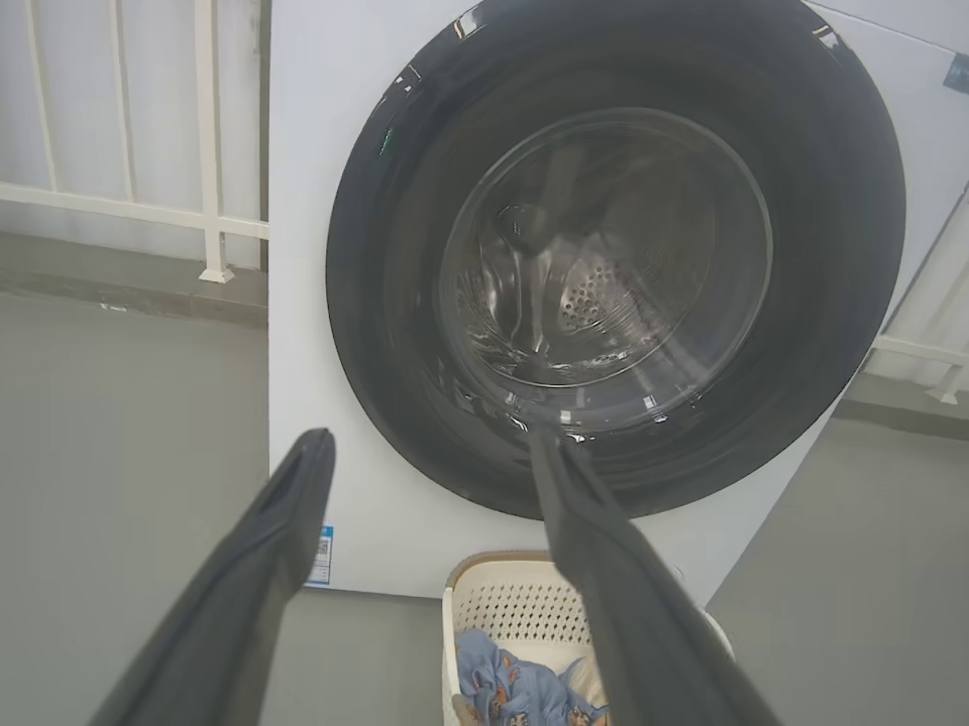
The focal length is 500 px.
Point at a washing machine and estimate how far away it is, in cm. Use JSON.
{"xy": [615, 193], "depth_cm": 44.2}
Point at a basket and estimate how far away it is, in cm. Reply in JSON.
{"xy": [512, 598], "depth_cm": 59.4}
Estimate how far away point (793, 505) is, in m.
0.981
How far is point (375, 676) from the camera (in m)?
0.547
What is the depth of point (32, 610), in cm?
53.4
